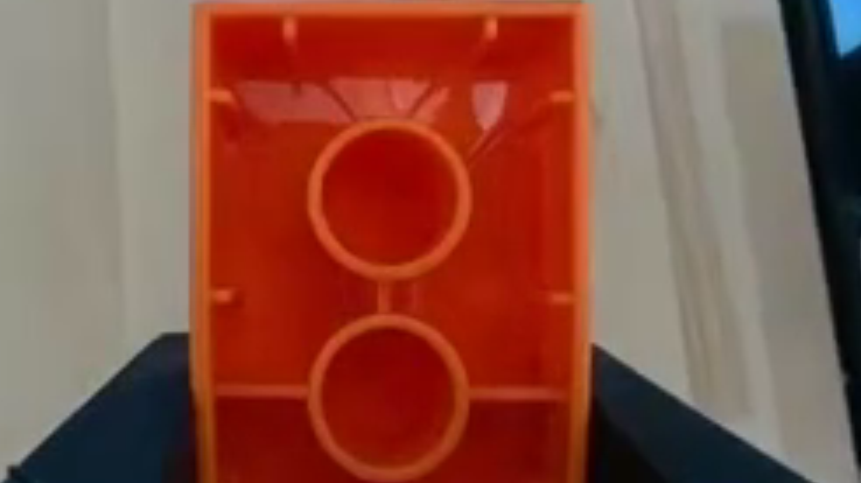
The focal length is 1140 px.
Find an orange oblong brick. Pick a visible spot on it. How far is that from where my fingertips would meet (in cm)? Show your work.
Where the fingertips would meet: at (388, 395), depth ≈ 11.0 cm
Orange oblong brick: at (393, 306), depth ≈ 9.3 cm
Forward = object depth − fingertip depth = 9.3 − 11.0 = -1.7 cm
Right of the fingertips ≈ -0.1 cm
Down from the fingertips ≈ -1.0 cm
Straight-line distance = √(forward² + right² + down²) = √((-1.7)² + (-0.1)² + (-1.0)²) = 2.0 cm
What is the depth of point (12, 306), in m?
0.350
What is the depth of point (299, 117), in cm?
9.6
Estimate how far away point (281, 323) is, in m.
0.093
